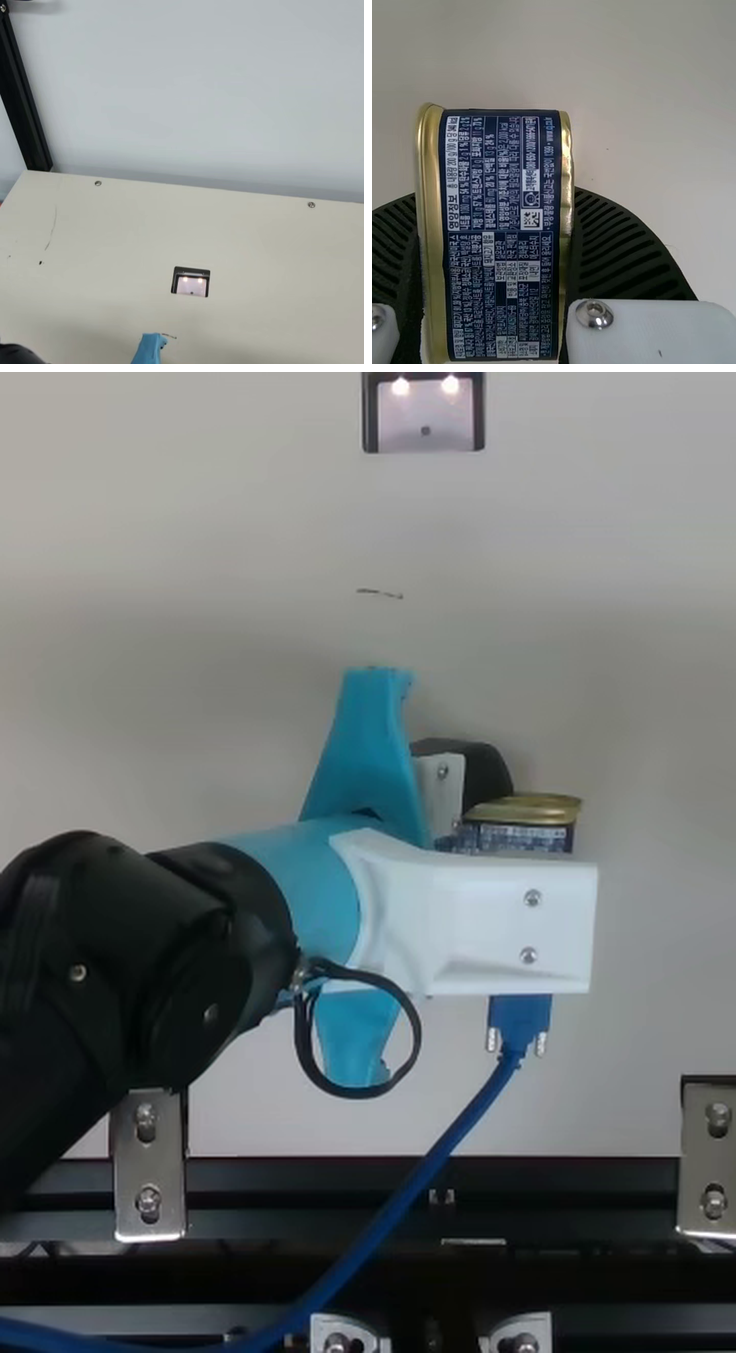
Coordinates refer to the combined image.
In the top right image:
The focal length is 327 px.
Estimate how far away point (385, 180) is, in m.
0.193
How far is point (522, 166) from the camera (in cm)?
9.8
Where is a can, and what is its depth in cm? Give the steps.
Pixel: (500, 246)
Endpoints: (493, 109), (498, 360)
Size in pixels = √((498 - 493)² + (360 - 109)²) = 251 px
Real size ≈ 8.1 cm
Depth = focal length · real size / size in pixels = 327 · 8.1 / 251 = 10.6 cm
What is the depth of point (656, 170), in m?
0.172
